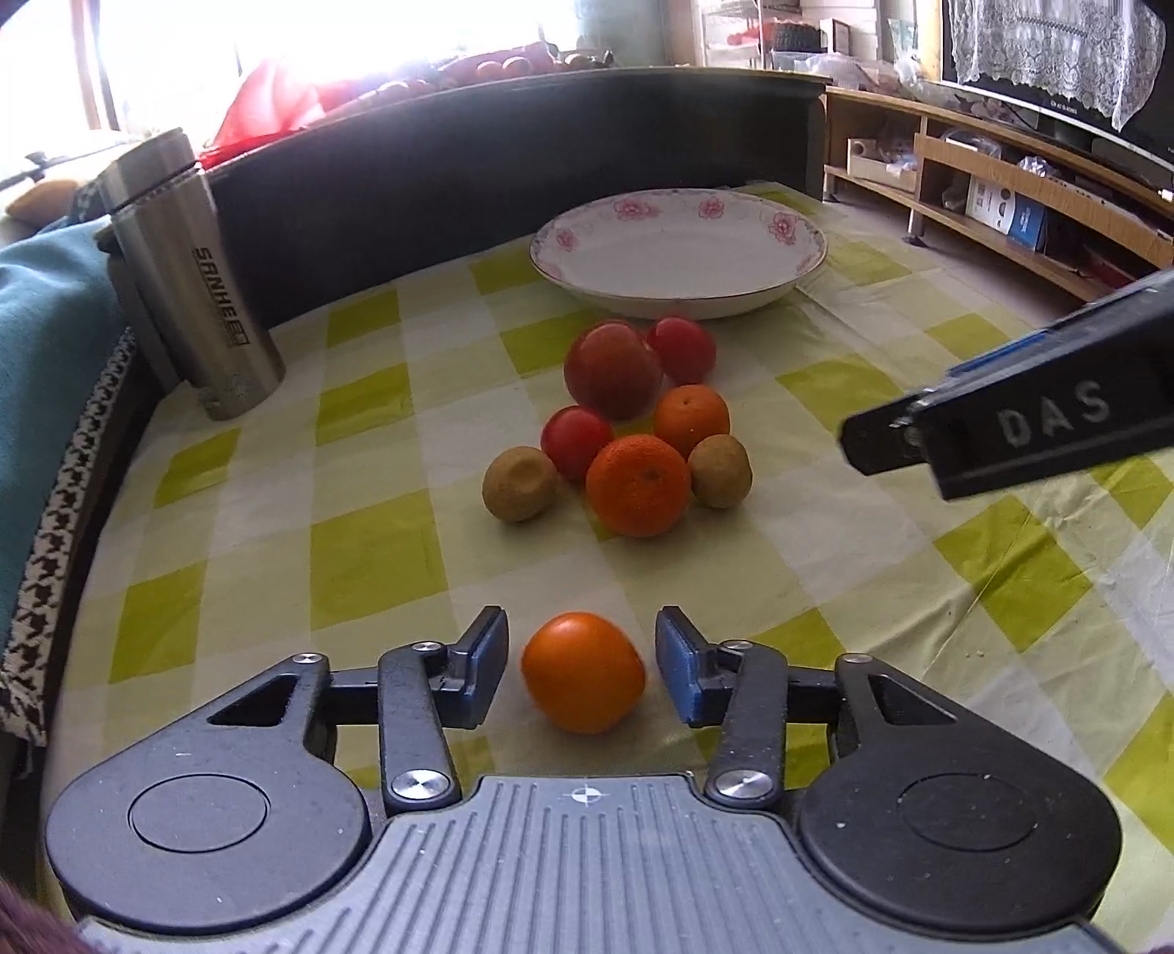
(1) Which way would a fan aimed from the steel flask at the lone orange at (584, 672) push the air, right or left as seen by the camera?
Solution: Right.
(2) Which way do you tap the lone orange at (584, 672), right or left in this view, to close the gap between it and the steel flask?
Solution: Left.
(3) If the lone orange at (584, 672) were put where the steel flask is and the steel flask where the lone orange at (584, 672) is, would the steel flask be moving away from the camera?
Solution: No.
